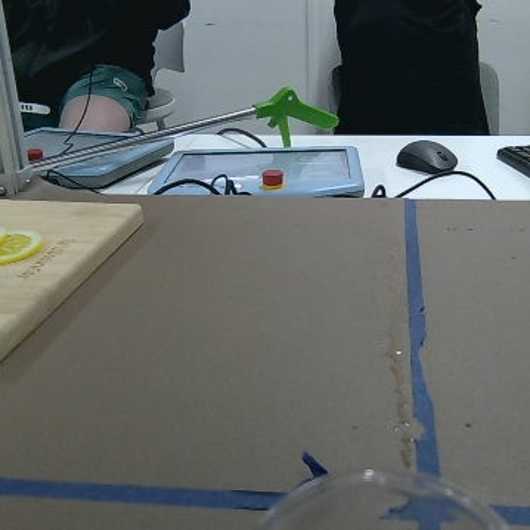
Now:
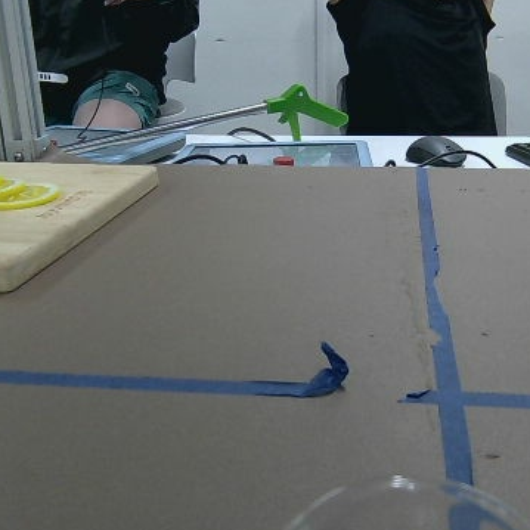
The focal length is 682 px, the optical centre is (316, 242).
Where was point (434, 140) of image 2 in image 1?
[425, 145]
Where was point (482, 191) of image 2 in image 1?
[470, 230]
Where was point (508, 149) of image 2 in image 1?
[499, 153]
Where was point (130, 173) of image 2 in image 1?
[115, 214]
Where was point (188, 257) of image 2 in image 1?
[171, 322]
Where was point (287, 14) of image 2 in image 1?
out of view
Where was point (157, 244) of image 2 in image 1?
[140, 304]
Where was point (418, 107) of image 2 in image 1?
[410, 103]
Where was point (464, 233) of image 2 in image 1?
[451, 288]
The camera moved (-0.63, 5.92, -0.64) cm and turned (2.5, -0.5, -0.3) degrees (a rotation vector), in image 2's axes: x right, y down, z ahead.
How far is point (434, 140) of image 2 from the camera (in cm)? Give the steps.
Same point in image 1: (425, 145)
Lens distortion: small
Corrected for the turn = (425, 145) rotated by (-2.5, 0.5, 0.3) degrees = (431, 176)
Disparity in y = 176 − 140 = 36 px
Pixels from centre = 176 − 242 = -66 px
Depth = (focal length × move down − pixels from centre × move ahead) / disparity = (682 × 5.92 − (-66) × (-0.64)) / 36 = (4037.44 − 42.24) / 36 = 3995.2 / 36 = 111.0 cm
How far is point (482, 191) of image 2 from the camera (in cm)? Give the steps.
Same point in image 1: (470, 230)
Lens distortion: small
Corrected for the turn = (470, 230) rotated by (-2.5, 0.5, 0.3) degrees = (476, 261)
Disparity in y = 261 − 191 = 70 px
Pixels from centre = 261 − 242 = 19 px
Depth = (focal length × move down − pixels from centre × move ahead) / disparity = (682 × 5.92 − 19 × (-0.64)) / 70 = (4037.44 − (-12.16)) / 70 = 4049.6 / 70 = 57.9 cm
